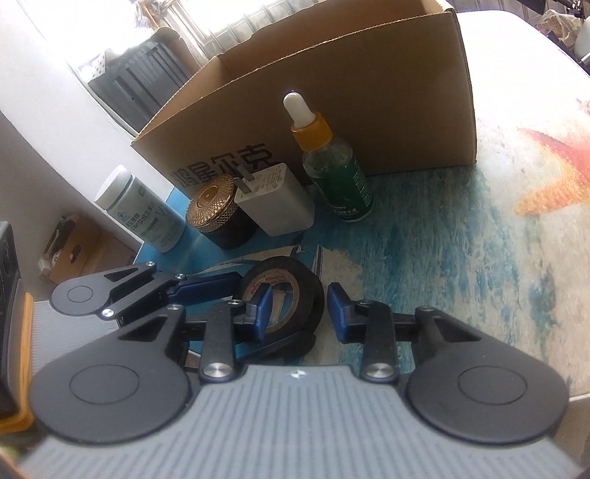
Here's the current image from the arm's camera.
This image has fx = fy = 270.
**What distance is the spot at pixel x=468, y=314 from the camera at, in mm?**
~123 mm

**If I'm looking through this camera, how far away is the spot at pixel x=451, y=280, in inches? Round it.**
~5 in

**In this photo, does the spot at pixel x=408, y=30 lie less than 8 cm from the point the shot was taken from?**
no

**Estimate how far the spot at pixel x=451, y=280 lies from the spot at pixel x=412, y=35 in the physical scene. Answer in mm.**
~136 mm

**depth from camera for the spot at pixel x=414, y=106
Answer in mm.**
~146 mm

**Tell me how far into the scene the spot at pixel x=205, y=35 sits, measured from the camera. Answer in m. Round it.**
~1.55 m

